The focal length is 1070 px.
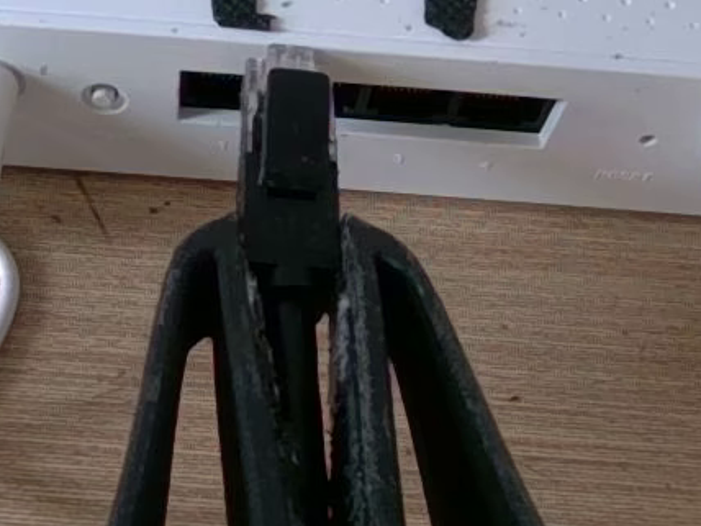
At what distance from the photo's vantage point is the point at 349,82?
0.168 m

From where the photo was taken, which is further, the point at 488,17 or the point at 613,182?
the point at 613,182

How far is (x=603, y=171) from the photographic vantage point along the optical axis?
0.178 metres

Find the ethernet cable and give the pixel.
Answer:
(289,154)

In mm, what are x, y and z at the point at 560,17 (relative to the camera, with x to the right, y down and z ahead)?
(30, -36, 161)

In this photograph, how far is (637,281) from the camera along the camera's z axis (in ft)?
0.598

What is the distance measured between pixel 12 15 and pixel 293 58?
0.133 ft

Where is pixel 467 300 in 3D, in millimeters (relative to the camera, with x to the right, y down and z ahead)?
(18, 6, 175)

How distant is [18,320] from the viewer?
0.160 meters

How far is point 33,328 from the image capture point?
0.525 feet

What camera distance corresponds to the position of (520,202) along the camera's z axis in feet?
0.598

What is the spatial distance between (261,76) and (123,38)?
0.100 ft

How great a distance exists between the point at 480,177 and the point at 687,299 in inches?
1.54

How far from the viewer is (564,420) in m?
0.167

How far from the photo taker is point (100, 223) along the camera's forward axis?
0.172m

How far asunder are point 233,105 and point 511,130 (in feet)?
0.143
